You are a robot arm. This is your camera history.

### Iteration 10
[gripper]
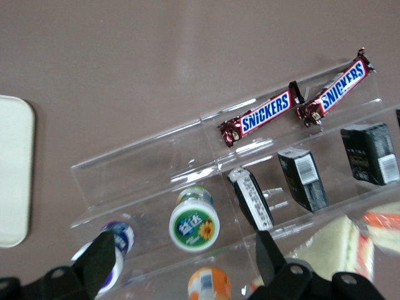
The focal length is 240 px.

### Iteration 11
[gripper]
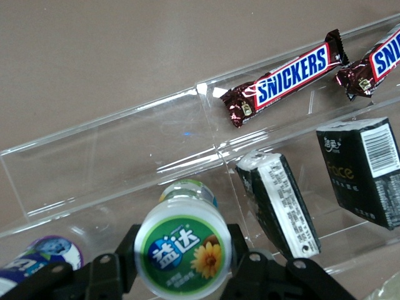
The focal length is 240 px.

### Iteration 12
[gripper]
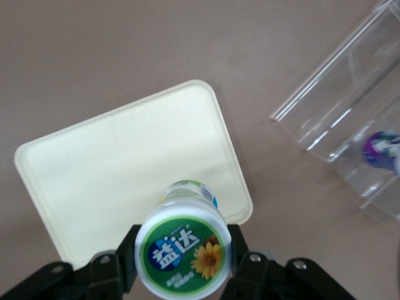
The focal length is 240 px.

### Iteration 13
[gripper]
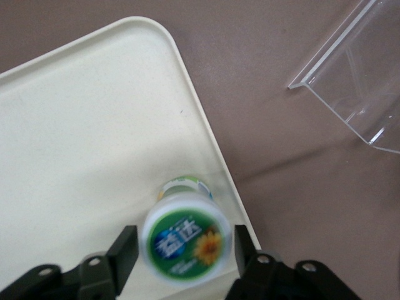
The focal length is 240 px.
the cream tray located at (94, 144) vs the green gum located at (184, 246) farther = The cream tray.
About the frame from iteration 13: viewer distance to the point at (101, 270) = 10cm.
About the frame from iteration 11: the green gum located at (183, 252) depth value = 13cm.
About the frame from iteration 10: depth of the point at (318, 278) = 10cm.
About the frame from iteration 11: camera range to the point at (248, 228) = 30cm.
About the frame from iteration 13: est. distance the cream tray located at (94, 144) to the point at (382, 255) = 29cm.
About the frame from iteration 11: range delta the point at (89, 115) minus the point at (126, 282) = 18cm.
